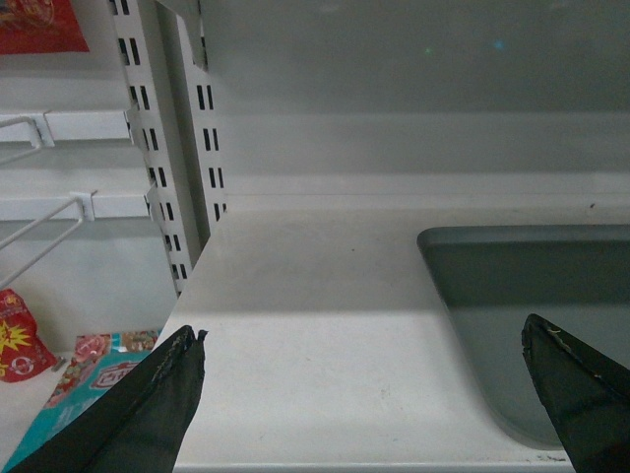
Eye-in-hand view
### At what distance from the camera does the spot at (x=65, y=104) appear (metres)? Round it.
0.45 metres.

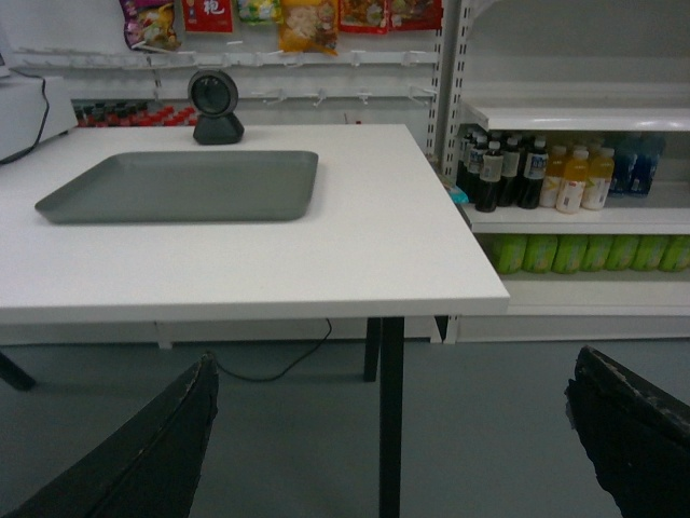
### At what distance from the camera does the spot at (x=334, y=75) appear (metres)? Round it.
1.39 metres.

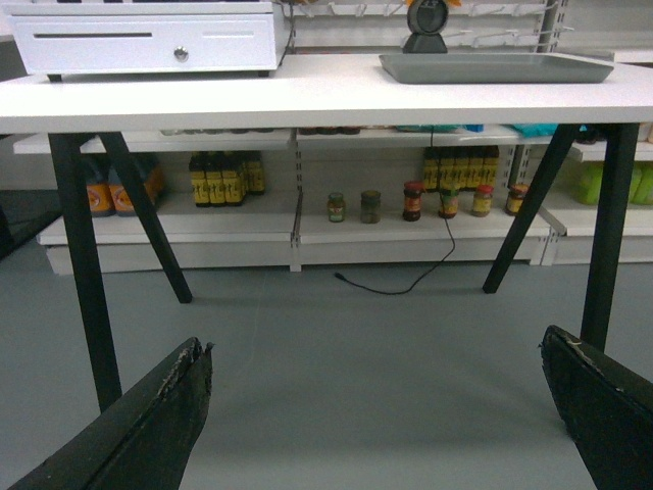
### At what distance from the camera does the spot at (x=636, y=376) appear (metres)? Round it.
0.08 metres.

